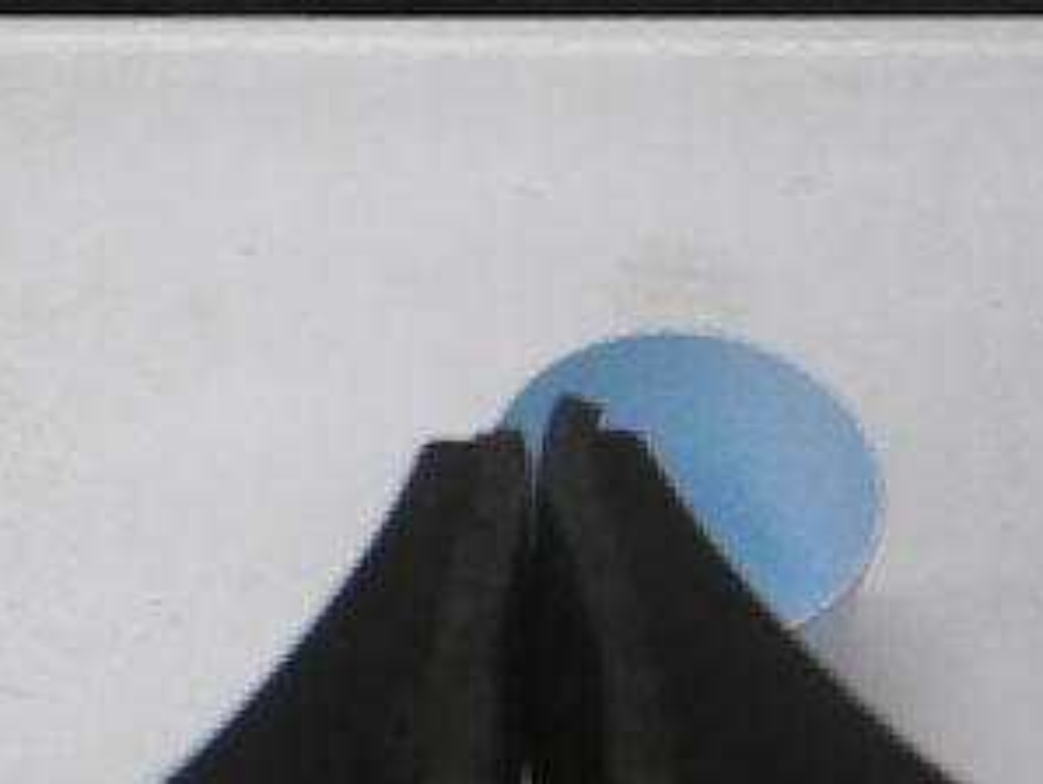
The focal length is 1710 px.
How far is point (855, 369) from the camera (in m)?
0.452
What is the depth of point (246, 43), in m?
0.569
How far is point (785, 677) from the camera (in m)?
0.085
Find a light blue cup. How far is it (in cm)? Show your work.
Position in the image: (771, 456)
Edge pixels: (586, 350), (872, 551)
Apparent span = √((872 − 586)² + (551 − 350)²) = 350 px
Physical span ≈ 6.8 cm
Depth = focal length × physical span / apparent span = 1710 × 6.8 / 350 = 33.2 cm
